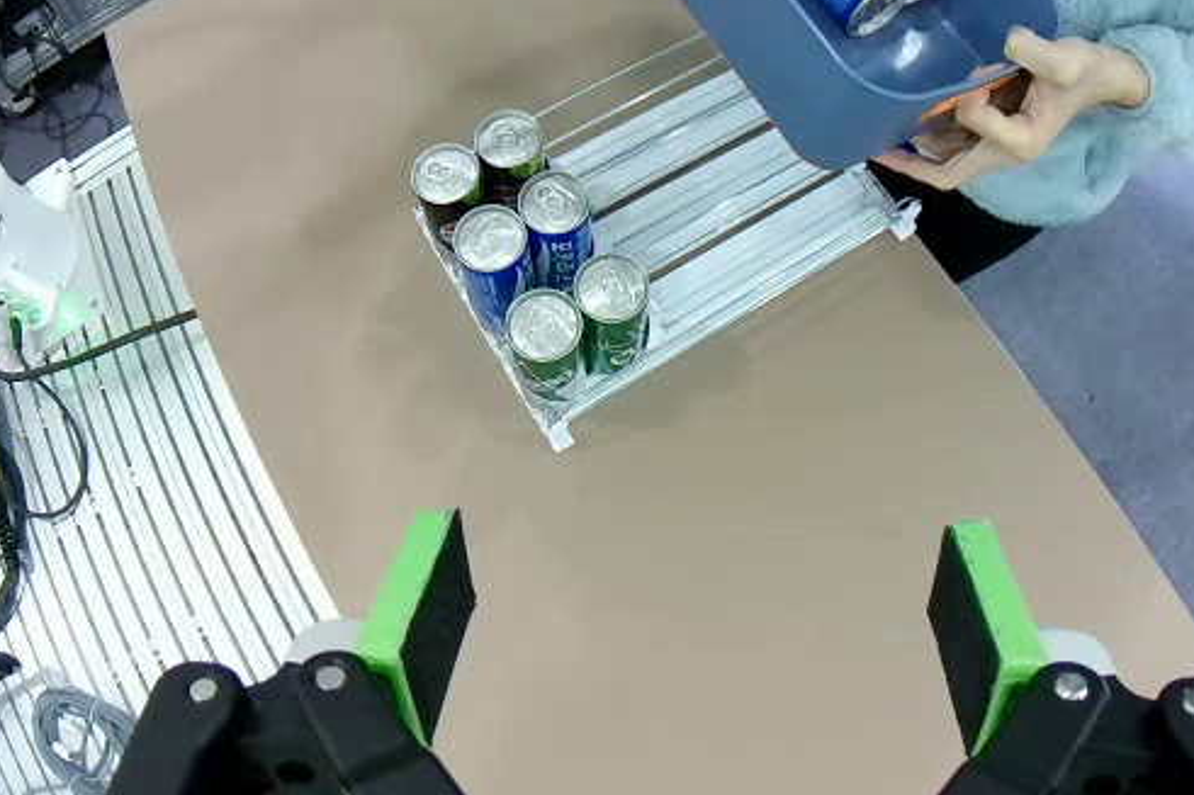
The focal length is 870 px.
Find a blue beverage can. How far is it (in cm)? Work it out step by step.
Position in the image: (555, 210)
Opposite edges: (530, 237), (589, 223)
Apparent size = √((589 − 530)² + (237 − 223)²) = 61 px
Actual size ≈ 4.3 cm
Distance from the camera = focal length × actual size ÷ apparent size = 870 × 4.3 ÷ 61 = 61.3 cm
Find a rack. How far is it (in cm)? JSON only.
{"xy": [701, 193], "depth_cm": 77.9}
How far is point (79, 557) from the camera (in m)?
0.72
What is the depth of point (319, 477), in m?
0.66
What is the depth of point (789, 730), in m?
0.61
